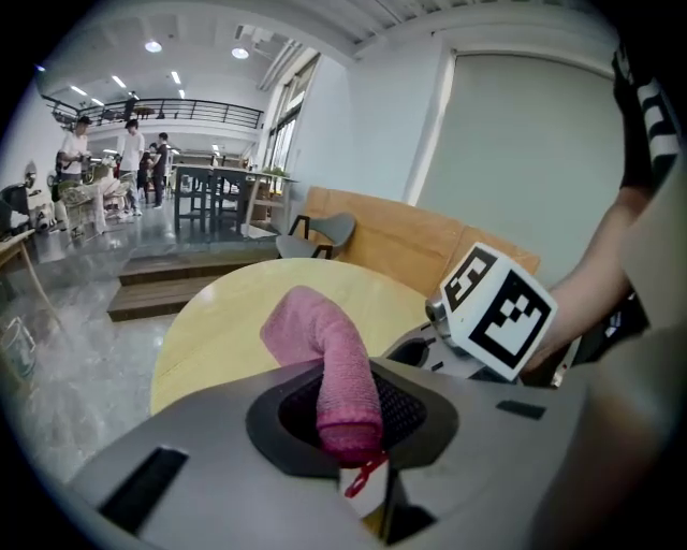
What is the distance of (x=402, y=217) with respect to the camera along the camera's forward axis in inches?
38.21

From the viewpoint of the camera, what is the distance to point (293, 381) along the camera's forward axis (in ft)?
0.225

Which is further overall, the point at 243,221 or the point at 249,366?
the point at 243,221

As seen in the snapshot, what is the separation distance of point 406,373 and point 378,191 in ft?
4.245

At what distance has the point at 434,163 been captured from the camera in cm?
94.6

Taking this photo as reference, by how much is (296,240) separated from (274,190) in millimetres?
1874

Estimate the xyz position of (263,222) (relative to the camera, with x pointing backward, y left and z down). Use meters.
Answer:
(-2.559, 1.405, -0.900)

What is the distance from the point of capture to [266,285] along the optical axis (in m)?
0.313

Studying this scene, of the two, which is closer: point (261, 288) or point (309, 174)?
point (261, 288)

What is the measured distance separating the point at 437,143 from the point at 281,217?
2.002 m

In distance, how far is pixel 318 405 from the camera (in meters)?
0.064

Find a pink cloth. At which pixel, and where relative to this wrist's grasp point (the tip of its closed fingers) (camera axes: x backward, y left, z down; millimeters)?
(331, 360), offset (29, 15, -7)

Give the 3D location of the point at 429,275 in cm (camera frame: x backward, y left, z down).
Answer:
(-88.4, -50.0, 0.5)

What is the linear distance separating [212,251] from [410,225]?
71.70 inches

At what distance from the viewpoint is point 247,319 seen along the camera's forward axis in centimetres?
22.4

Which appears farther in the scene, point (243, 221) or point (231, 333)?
point (243, 221)

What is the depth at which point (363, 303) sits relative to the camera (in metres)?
0.355

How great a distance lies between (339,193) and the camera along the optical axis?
1358 millimetres
